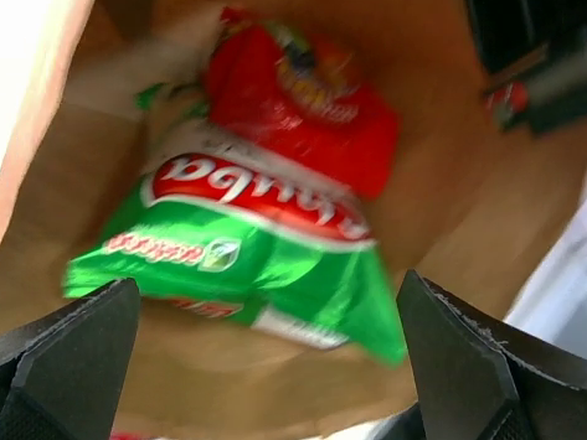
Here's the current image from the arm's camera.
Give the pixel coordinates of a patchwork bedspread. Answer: This image doesn't seem to have a patchwork bedspread in it.
Find the distance between the green packet near (248, 246) and the camera. Use cm. Answer: The camera is 25.6cm from the green packet near (248, 246).
Let me know the depth of the surface at (17, 25). Use cm. Answer: Estimated at 40.3cm.
If I'm looking through this camera, how far away is the surface at (513, 112)? Use cm. Answer: Around 15.5cm.
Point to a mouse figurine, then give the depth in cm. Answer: I don't see any mouse figurine in this image.
